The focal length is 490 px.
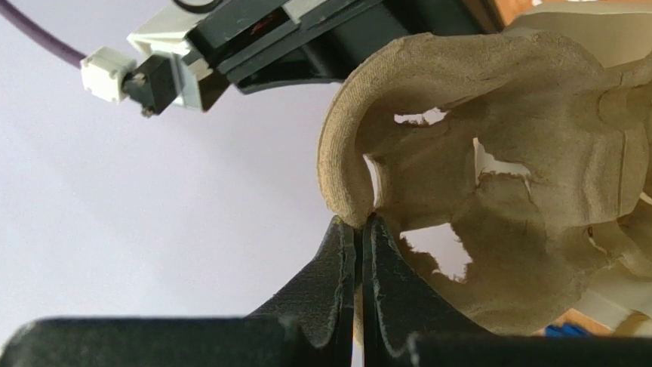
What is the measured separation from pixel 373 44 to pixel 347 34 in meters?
0.011

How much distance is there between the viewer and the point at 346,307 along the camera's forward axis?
8.2cm

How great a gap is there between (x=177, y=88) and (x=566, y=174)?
0.175 meters

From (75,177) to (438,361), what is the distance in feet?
2.457

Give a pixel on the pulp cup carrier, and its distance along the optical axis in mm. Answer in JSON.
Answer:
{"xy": [542, 146], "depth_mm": 146}

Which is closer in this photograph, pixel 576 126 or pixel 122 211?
pixel 576 126

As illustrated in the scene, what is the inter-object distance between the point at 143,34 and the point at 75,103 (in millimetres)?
541

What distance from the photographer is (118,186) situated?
0.707 metres

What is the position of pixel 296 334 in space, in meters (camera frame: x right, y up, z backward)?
(-0.002, -0.010, -0.035)

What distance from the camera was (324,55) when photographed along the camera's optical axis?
190mm

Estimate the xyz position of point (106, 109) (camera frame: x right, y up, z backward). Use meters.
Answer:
(-0.303, 0.104, -0.700)

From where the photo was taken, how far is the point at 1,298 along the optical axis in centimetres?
67.9

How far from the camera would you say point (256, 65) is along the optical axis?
0.196 m

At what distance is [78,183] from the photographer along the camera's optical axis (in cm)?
69.6

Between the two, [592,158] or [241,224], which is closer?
[592,158]

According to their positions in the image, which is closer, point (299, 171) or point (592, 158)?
point (592, 158)

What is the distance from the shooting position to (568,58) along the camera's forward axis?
0.128 meters

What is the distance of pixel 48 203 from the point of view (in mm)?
688
